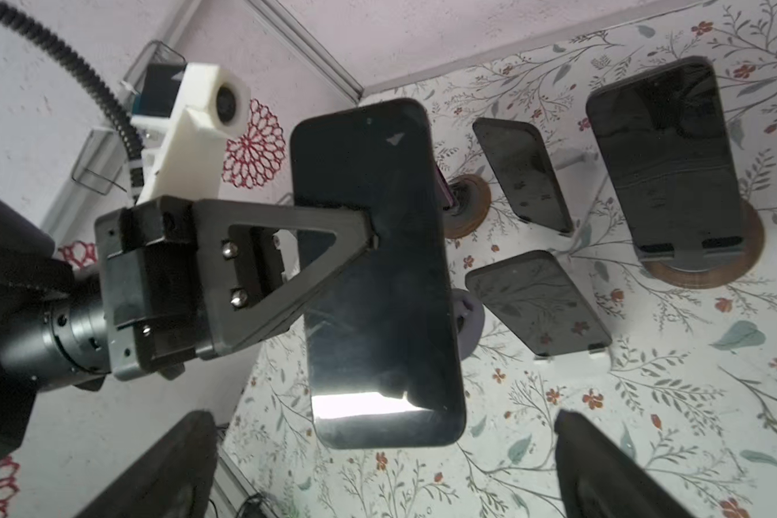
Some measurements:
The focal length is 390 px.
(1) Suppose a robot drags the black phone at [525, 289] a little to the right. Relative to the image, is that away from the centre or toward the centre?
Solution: away from the centre
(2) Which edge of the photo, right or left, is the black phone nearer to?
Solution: right
